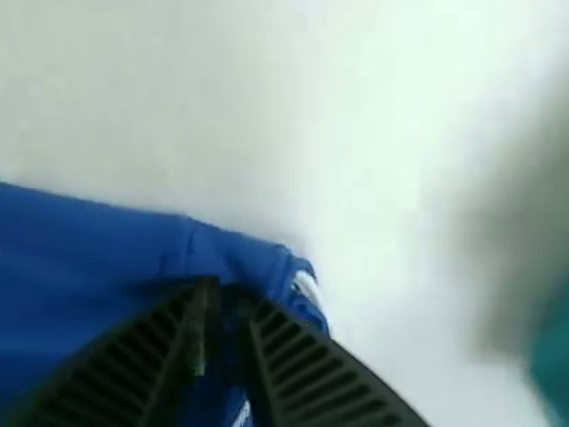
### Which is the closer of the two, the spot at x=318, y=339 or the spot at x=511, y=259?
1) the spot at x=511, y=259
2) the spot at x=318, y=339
2)

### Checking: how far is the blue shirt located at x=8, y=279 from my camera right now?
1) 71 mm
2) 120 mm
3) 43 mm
2)

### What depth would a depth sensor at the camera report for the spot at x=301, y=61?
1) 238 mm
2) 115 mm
2)

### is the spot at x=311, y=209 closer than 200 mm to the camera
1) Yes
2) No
1)

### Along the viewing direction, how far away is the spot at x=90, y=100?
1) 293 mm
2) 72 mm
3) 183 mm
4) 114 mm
4)

